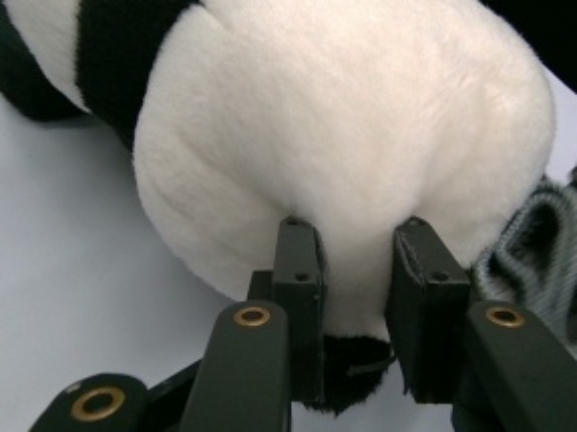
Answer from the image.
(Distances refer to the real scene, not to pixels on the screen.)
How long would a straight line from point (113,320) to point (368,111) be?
133 millimeters
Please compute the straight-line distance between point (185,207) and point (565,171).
352 millimeters
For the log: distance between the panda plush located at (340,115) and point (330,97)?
6 millimeters
